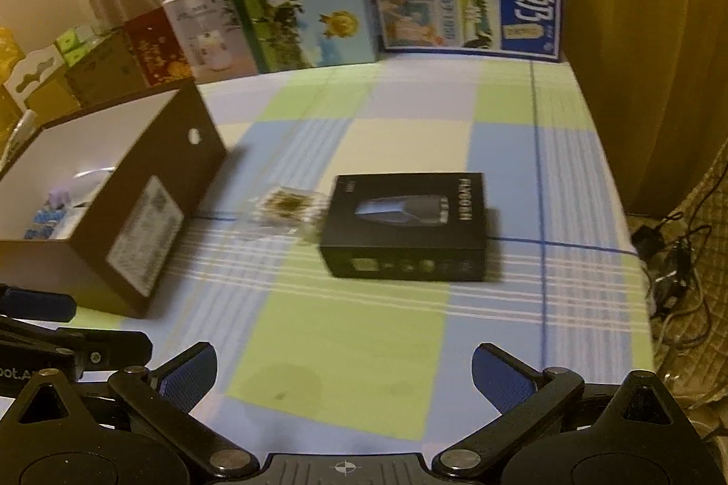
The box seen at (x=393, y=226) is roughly 0.085 m across.
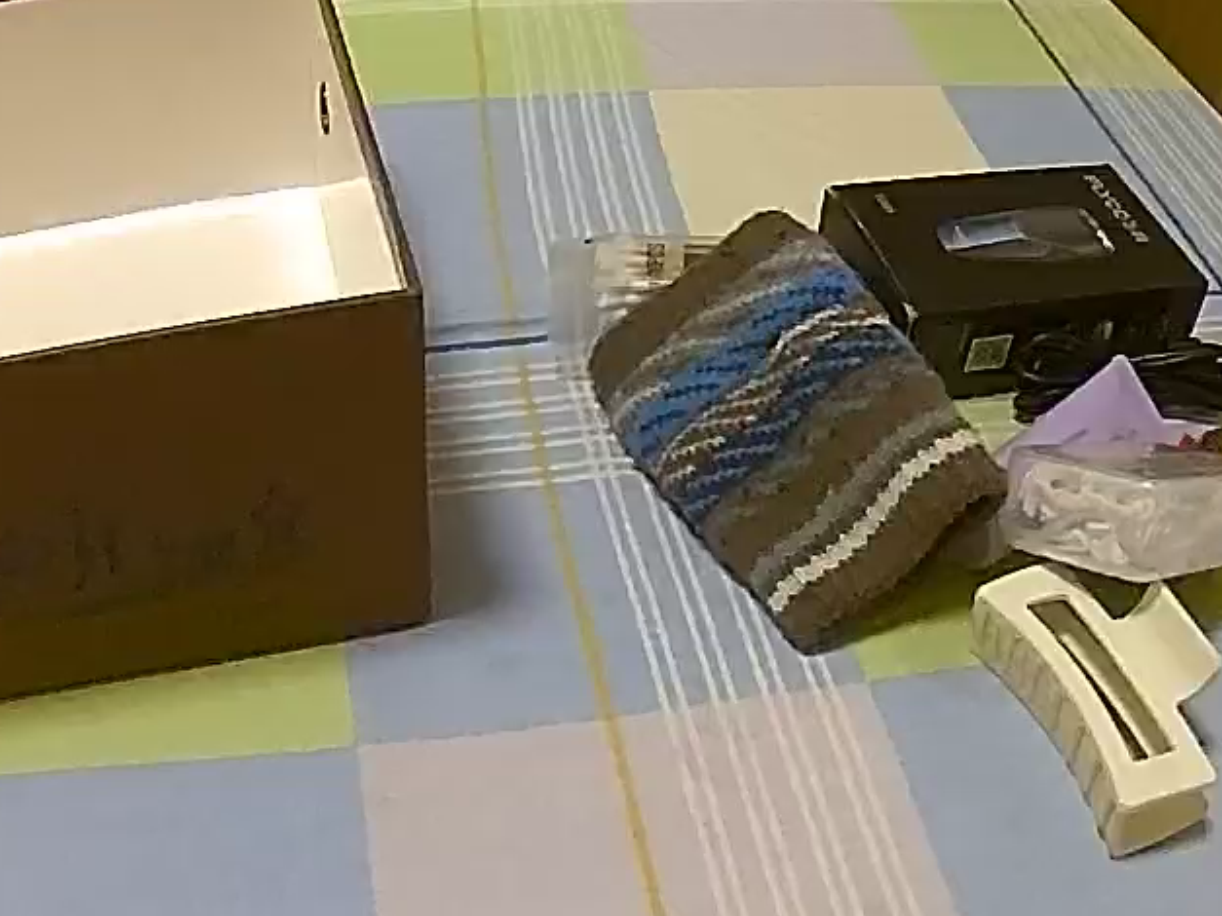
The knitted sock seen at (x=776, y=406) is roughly 0.086 m across.
